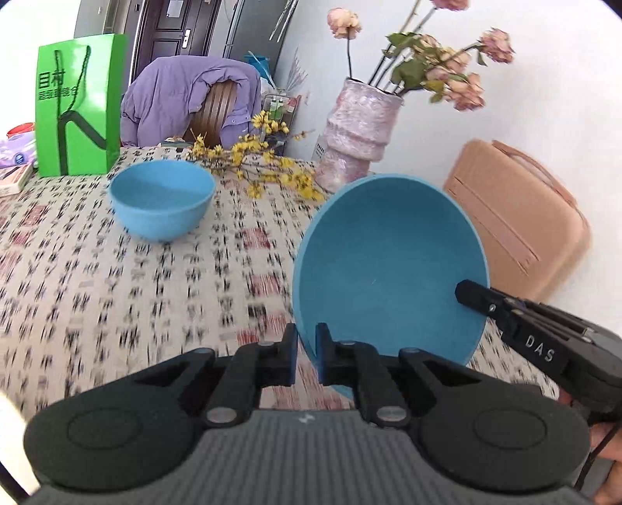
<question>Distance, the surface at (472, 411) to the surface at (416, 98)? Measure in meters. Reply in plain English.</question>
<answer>Straight-line distance, the surface at (472, 411) to the surface at (416, 98): 1.027 m.</answer>
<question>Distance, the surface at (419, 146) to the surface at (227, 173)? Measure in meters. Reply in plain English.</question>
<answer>Straight-line distance, the surface at (419, 146) to the surface at (227, 173): 0.633 m.</answer>
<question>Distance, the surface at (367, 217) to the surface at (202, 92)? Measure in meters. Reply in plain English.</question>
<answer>Straight-line distance, the surface at (367, 217) to the surface at (202, 92): 1.058 m.</answer>
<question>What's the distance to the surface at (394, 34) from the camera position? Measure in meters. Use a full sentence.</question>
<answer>The surface at (394, 34) appears at a camera distance of 0.335 m.</answer>
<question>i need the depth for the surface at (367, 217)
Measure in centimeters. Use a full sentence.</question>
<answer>Relative to the camera, the surface at (367, 217) sits at a depth of 18.5 cm.</answer>
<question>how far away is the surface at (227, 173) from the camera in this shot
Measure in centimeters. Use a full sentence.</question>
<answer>The surface at (227, 173) has a depth from the camera of 54.6 cm.</answer>
